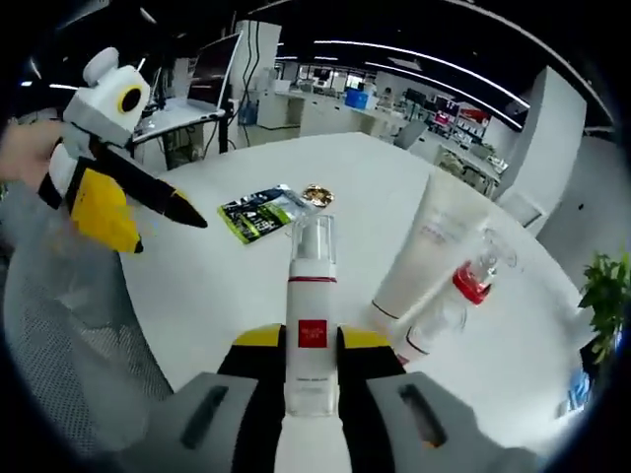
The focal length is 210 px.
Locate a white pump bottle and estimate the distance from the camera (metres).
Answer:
(312, 295), 0.105 metres

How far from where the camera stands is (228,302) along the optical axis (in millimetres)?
225

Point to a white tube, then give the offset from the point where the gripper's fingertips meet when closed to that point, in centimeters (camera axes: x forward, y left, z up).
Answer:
(434,245), offset (1.9, -8.6, 4.8)

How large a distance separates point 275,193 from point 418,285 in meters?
0.32

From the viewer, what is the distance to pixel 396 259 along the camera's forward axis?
0.18 meters

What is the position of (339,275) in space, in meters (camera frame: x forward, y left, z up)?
(0.283, -0.037, -0.054)

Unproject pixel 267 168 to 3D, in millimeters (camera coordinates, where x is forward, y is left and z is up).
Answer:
(500, 115, 172)

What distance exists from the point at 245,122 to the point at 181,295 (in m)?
4.03

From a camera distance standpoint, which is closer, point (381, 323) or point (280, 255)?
point (381, 323)

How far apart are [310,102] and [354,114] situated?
0.73m

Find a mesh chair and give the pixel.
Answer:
(90, 344)

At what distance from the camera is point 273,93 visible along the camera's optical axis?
2.91 meters

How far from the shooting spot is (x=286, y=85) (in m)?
2.96

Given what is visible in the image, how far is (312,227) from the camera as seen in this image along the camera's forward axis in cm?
12.3

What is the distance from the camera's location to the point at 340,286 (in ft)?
0.88

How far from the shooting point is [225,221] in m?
0.33

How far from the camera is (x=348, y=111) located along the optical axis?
2270mm

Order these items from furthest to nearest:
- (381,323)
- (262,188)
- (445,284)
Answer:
(262,188)
(381,323)
(445,284)

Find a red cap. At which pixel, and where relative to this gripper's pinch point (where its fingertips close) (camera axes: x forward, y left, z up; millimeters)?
[461,288], offset (5, -109, 13)

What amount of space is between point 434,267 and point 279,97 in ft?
12.55

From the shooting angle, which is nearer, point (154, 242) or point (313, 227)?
point (313, 227)

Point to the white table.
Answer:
(227, 295)
